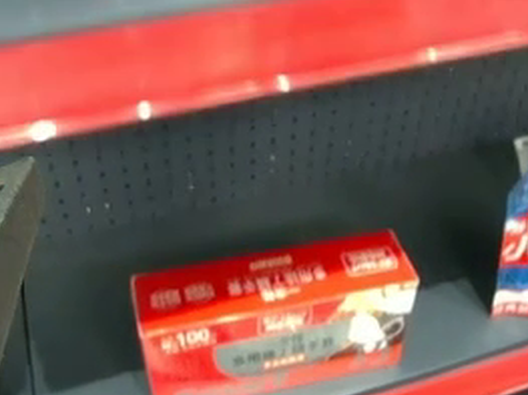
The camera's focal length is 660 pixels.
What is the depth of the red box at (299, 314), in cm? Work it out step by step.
Real span ≈ 23.8 cm
Edge pixels: (141, 346), (417, 291)
Span in the image = √((417 − 141)² + (346 − 291)²) = 281 px
Depth = focal length × real span ÷ span in the image = 660 × 23.8 ÷ 281 = 55.9 cm
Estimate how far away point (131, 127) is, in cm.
71.3
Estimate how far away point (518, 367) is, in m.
0.67
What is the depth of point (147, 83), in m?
0.30
